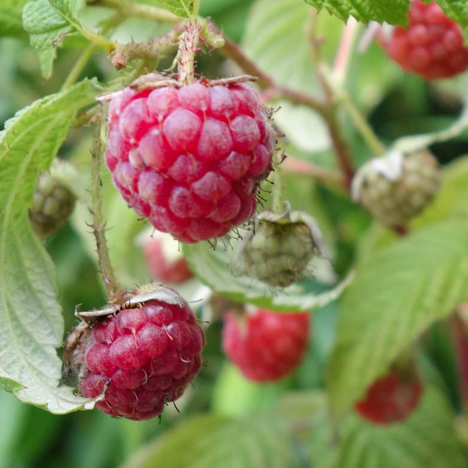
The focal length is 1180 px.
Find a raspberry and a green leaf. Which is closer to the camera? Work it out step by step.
Raspberry: at (189, 155), depth ≈ 11.7 cm
Green leaf: at (249, 285), depth ≈ 15.2 cm
Depths: 11.7 < 15.2
Closer: raspberry
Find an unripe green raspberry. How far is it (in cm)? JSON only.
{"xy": [397, 185], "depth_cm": 18.3}
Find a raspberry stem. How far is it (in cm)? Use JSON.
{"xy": [98, 213], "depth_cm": 13.1}
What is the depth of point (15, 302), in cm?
13.8
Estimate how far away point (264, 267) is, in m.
0.15
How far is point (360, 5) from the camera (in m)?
0.13
